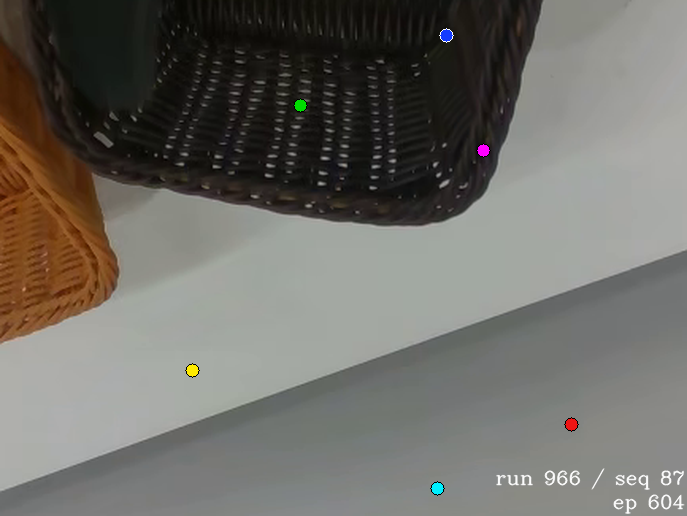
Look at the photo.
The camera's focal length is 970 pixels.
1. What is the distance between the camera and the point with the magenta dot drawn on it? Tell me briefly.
45.2 cm or so.
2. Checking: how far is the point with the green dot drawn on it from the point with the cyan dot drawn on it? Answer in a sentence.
The distance is about 31.3 cm.
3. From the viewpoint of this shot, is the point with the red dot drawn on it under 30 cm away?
Nope
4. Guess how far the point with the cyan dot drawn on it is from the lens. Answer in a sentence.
The point with the cyan dot drawn on it sits about 68.7 cm away.
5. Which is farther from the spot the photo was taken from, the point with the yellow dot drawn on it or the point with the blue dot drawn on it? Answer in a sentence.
I'd go with the point with the yellow dot drawn on it.
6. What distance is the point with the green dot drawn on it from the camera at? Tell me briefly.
Roughly 51.1 cm.
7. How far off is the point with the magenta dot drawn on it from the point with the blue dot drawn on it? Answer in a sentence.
That's roughly 9.3 cm.
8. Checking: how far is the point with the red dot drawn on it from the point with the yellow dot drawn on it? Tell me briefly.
Straight line: 28.3 cm.
